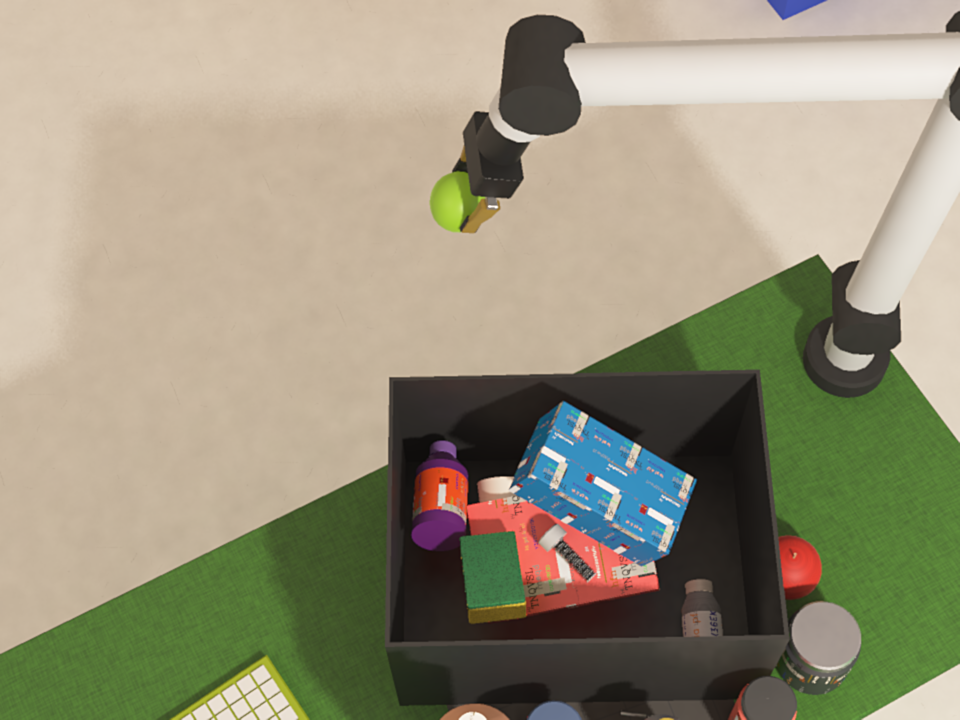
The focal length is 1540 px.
1. How far does the camera sit from the spot at pixel column 351, row 601?
Around 5.8ft
2. I'd like to know the distance between the sponge @ column 492, row 577 and the bolt @ column 566, row 551.
Around 0.3ft
3. Find the depth of the sponge @ column 492, row 577.
Around 5.4ft
4. the depth at the bolt @ column 566, row 551?
Around 5.5ft
5. please estimate depth for the spot at pixel column 870, row 350
Around 5.9ft
